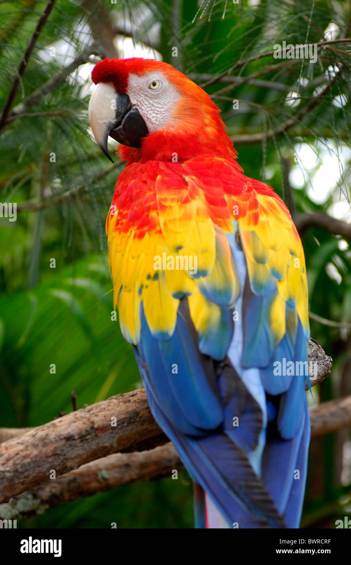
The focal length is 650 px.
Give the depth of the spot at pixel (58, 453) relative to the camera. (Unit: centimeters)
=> 66.3
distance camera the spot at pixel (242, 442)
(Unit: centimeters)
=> 57.9
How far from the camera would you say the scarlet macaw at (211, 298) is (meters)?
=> 0.628
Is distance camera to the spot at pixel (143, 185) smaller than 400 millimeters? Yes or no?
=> No
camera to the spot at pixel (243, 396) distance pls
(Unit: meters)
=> 0.588
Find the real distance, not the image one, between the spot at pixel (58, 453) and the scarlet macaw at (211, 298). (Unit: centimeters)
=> 22.5
